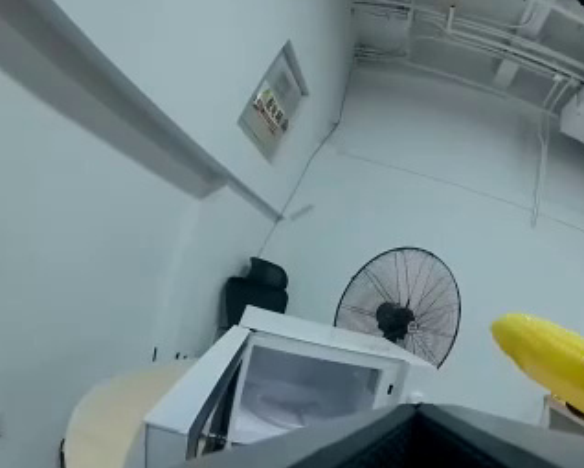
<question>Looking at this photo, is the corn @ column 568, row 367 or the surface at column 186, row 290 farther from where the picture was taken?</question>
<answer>The surface at column 186, row 290.</answer>
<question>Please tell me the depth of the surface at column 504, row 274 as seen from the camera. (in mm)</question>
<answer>1532mm.</answer>
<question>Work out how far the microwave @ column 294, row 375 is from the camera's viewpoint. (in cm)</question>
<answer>77.5cm.</answer>
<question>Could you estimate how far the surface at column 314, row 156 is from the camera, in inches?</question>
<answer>86.5in.</answer>
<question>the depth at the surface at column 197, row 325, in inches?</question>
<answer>62.3in.</answer>
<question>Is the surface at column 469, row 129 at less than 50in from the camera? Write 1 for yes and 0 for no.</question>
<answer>0</answer>
